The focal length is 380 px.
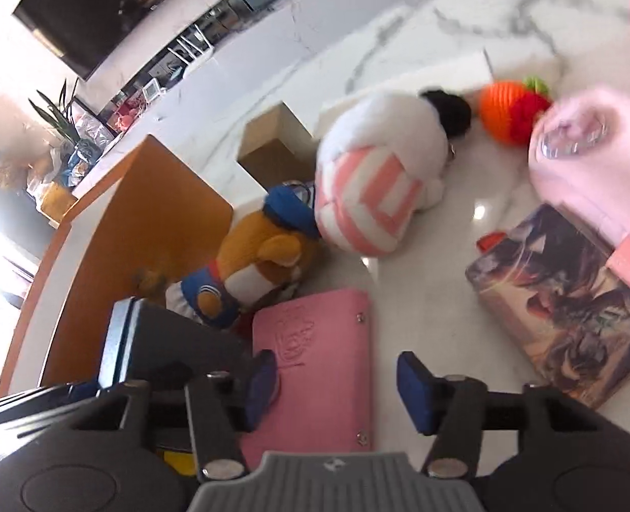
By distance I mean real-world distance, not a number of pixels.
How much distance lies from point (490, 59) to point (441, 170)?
156mm

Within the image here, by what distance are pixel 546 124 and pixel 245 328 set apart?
0.704ft

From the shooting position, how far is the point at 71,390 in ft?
0.522

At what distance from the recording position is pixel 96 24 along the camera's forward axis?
55.64 inches

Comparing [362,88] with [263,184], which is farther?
[362,88]

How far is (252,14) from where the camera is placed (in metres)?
1.581

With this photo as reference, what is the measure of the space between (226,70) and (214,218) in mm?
1495

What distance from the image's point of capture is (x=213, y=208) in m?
0.351

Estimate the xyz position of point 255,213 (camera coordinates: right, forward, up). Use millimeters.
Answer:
(-37, 230, 26)

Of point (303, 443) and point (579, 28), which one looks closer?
point (303, 443)

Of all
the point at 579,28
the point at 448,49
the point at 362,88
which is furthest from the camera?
the point at 362,88

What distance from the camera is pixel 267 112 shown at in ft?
1.022

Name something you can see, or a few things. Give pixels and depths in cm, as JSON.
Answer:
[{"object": "pink notebook", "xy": [318, 363], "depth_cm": 19.0}, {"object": "illustrated book", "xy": [567, 302], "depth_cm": 12.7}]

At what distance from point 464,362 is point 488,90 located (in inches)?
6.33

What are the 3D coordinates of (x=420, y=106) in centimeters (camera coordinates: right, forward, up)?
(5.9, 20.1, 8.7)

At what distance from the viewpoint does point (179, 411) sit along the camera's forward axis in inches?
3.21

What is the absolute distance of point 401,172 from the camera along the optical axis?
0.189m

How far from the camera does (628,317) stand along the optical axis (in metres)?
0.107
